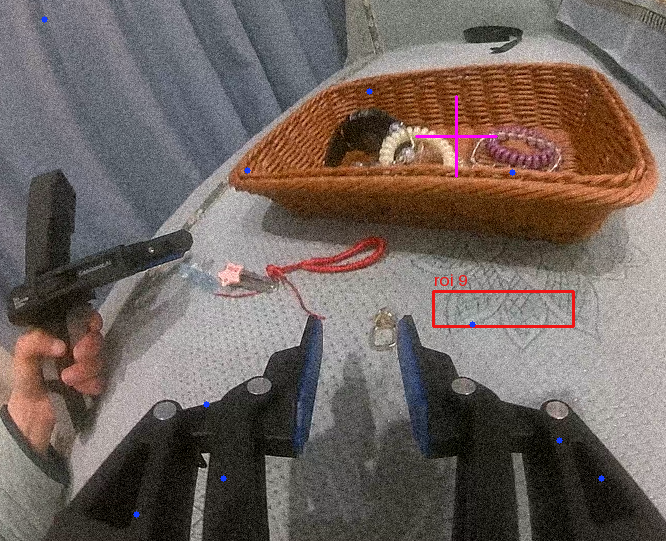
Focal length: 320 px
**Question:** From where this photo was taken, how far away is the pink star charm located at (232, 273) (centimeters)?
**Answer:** 23.8 cm.

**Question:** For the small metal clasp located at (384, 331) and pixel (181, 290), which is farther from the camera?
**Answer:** Pixel (181, 290).

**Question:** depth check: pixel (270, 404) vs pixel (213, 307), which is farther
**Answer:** Pixel (213, 307).

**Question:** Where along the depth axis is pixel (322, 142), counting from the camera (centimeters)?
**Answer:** 30.4 cm.

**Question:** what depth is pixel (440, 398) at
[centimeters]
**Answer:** 7.7 cm.

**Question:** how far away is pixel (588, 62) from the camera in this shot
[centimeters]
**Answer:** 35.8 cm.

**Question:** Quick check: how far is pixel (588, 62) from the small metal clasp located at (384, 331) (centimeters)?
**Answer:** 66.6 cm.

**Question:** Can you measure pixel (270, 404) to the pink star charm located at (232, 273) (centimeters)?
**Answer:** 17.6 cm.

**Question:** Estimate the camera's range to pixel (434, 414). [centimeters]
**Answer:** 7.3 cm.

